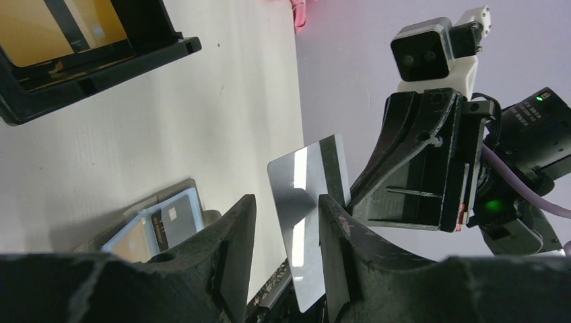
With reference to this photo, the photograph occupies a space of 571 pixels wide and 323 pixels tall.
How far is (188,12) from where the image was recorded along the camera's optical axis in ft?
1.092

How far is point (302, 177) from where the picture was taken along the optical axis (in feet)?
0.475

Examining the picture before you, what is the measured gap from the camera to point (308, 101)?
2.653 feet

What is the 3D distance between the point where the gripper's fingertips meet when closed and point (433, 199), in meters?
0.119

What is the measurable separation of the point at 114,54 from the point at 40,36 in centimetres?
7.1

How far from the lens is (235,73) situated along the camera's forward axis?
42.8cm

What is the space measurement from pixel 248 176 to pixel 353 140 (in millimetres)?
415

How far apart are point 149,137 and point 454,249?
0.732m

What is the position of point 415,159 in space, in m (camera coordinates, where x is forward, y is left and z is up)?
(0.205, -0.088, 0.002)

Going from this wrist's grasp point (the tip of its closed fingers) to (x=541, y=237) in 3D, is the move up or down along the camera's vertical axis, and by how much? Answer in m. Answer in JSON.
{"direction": "down", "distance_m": 0.052}

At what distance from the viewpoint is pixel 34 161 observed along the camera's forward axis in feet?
0.586

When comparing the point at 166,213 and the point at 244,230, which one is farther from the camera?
the point at 166,213

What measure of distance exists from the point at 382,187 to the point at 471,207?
0.255 feet

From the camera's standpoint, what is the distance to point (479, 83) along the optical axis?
0.665m

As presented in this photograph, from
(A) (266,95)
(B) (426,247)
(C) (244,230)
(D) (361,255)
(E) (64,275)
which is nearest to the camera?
(E) (64,275)

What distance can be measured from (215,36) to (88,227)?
0.919 feet

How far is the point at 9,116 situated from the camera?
106 mm

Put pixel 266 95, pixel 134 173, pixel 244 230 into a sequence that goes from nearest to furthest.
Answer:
pixel 244 230 → pixel 134 173 → pixel 266 95

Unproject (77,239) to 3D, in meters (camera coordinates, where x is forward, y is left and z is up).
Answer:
(0.200, 0.148, -0.054)

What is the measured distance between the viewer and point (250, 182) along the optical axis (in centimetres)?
45.4

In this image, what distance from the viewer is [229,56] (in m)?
0.414

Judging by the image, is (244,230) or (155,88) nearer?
(244,230)

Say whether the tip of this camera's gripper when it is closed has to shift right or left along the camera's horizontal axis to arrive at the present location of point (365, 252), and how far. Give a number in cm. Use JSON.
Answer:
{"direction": "right", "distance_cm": 2.1}

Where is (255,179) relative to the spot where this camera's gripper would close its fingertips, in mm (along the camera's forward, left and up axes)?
(319, 54, -9)

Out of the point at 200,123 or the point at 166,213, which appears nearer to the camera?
the point at 166,213

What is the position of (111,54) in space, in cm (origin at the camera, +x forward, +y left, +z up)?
(22.8, 14.1, 8.6)

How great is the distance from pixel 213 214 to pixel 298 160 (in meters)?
0.216
